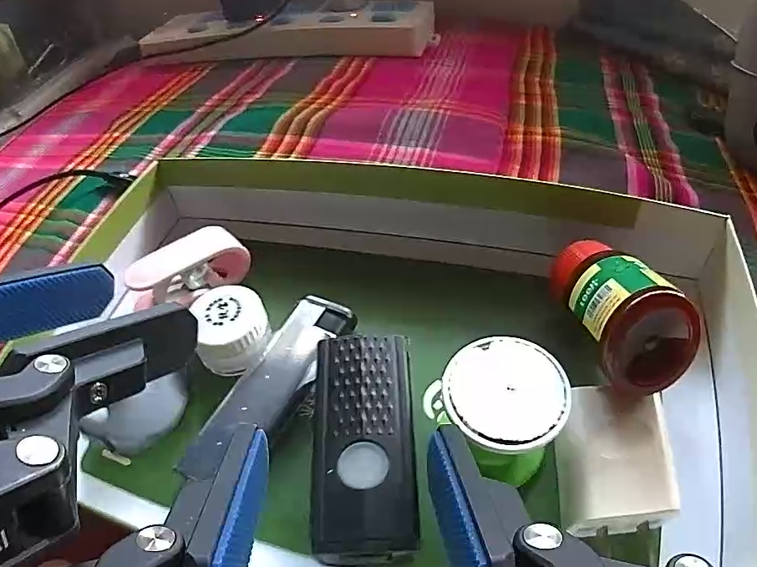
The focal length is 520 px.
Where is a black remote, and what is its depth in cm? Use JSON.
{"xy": [362, 498], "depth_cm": 11.9}
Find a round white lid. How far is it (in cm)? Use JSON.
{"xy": [505, 392], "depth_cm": 12.2}
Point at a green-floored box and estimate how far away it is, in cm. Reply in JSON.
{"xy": [440, 260], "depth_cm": 19.6}
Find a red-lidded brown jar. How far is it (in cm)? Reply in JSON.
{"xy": [645, 325], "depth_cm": 11.4}
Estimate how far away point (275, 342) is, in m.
0.168
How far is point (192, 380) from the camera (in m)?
0.172
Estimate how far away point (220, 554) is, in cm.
7.5
